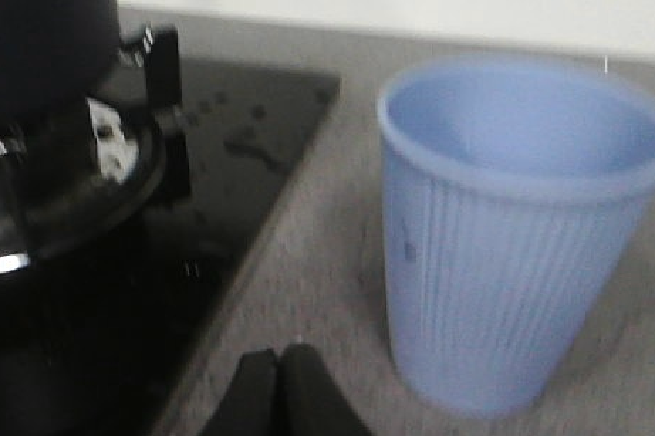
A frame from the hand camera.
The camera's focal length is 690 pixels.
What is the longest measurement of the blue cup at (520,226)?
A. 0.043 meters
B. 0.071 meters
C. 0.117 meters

C

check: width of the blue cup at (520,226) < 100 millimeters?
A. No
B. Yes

B

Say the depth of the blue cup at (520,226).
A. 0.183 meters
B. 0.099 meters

A

